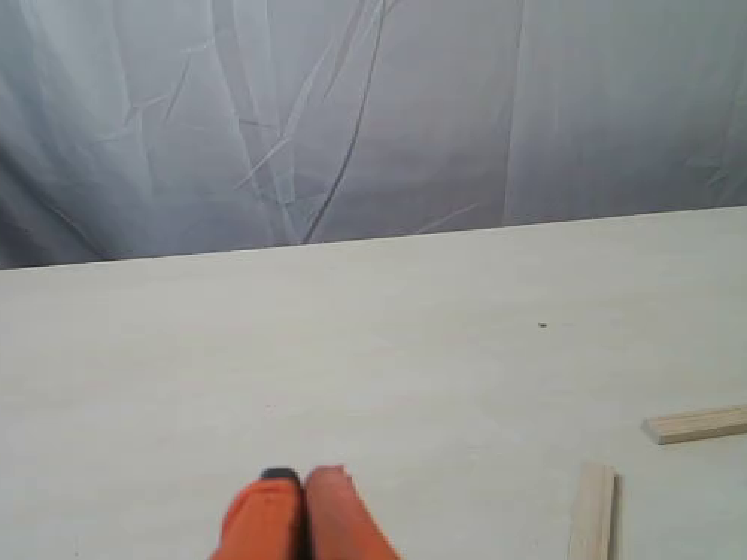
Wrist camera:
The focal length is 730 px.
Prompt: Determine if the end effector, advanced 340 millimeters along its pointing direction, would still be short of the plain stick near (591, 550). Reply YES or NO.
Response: NO

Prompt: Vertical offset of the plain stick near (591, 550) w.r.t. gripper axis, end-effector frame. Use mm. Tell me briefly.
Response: Looks like 159 millimeters down.

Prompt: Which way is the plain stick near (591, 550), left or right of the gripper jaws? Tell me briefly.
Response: Looks like right.

